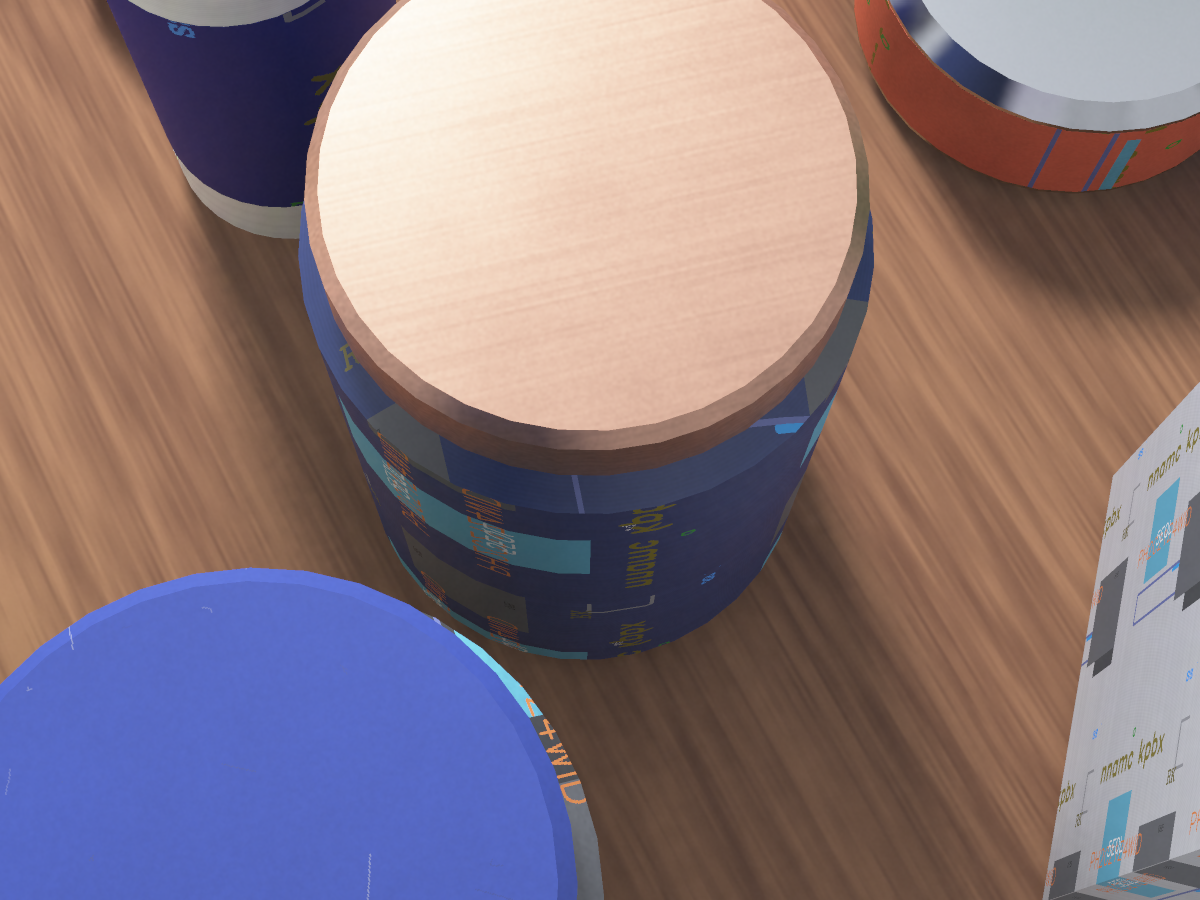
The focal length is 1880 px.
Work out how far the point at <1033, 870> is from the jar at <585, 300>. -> 161 mm.
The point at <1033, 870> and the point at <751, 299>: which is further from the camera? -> The point at <1033, 870>.
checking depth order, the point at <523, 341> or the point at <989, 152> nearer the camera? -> The point at <523, 341>.
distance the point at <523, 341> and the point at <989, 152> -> 165 mm.
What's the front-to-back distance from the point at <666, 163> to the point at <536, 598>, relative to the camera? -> 56 mm.
